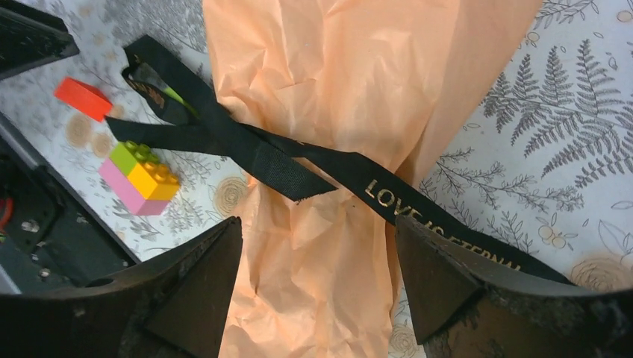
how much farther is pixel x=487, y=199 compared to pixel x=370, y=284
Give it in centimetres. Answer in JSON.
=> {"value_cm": 4.4}
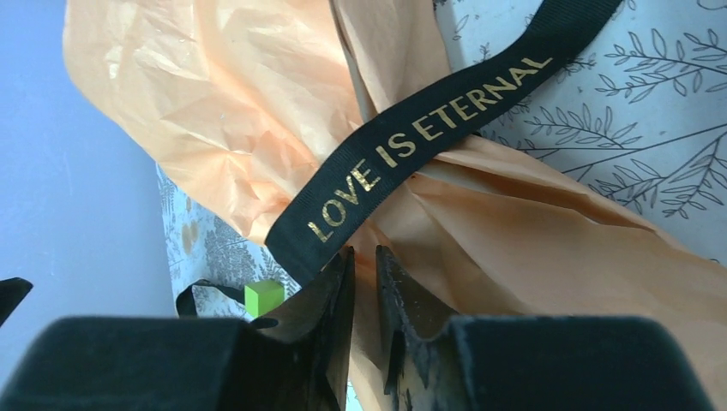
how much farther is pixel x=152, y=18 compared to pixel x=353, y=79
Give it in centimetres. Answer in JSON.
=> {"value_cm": 3.6}
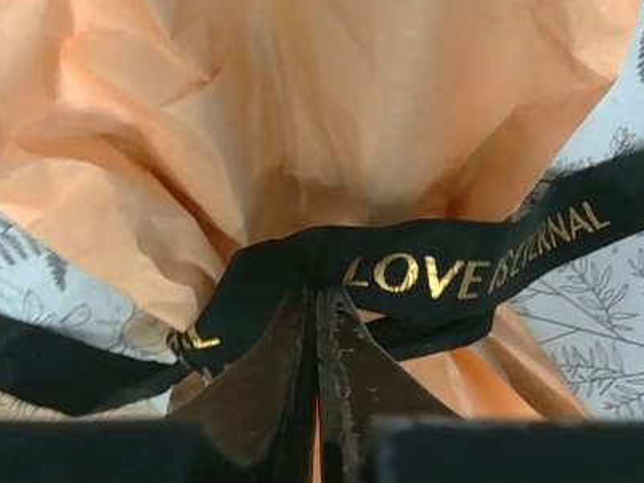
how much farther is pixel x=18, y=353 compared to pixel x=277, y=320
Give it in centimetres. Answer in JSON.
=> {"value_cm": 11.3}
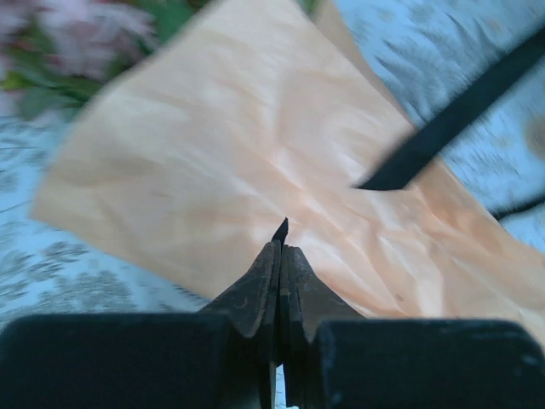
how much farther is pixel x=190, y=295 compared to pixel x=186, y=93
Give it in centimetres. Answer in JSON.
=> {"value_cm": 6.4}
